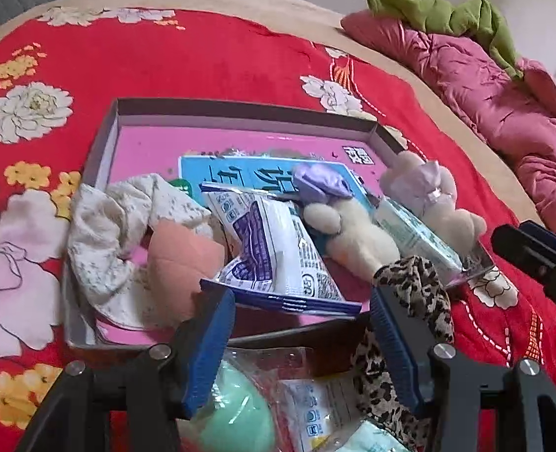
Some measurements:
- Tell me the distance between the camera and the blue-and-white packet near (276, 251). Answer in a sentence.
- The scene depth at the blue-and-white packet near (276, 251) is 149 millimetres.
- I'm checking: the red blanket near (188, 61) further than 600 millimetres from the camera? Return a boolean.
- False
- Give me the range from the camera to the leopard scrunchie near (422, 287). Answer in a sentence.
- From where the picture was taken, the leopard scrunchie near (422, 287) is about 140 millimetres away.
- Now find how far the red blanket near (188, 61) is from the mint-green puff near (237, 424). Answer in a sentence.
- The vector from the mint-green puff near (237, 424) to the red blanket near (188, 61) has a length of 415 millimetres.
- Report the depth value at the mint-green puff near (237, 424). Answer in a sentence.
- From the lens, the mint-green puff near (237, 424) is about 96 millimetres away.
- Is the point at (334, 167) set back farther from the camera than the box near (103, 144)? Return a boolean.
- True
